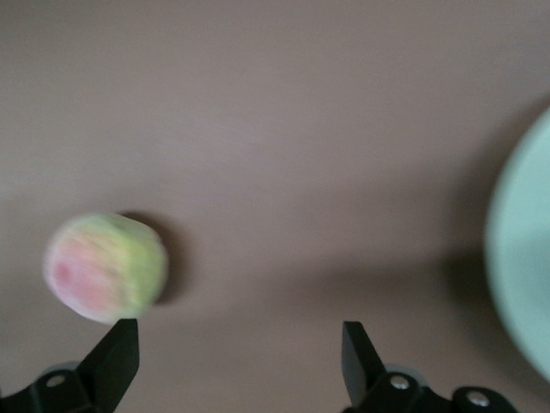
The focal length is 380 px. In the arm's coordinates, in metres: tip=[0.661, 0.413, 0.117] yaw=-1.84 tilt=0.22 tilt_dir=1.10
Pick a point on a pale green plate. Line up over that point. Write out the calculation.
Pale green plate: pixel (531, 224)
Going straight down, the gripper lands at: (285, 263)
Offset right in the image ~ 0.157 m
Offset up in the image ~ 0.035 m
Image right, in the arm's axes = (cos(yaw), sin(yaw)) = (cos(-1.84), sin(-1.84)) = (-0.266, -0.964)
Image up, in the arm's axes = (-sin(yaw), cos(yaw)) = (0.964, -0.266)
Move = offset right * image right + offset up * image up = 0.157 * (-0.266, -0.964) + 0.035 * (0.964, -0.266) = (-0.008, -0.161) m
Goal = tip + move = (0.661, 0.413) + (-0.008, -0.161) = (0.653, 0.252) m
Length of the move = sqrt((-0.008)**2 + (-0.161)**2) = 0.161 m
Lined up to begin with (within 0.02 m)? 0.161 >= 0.02, so no
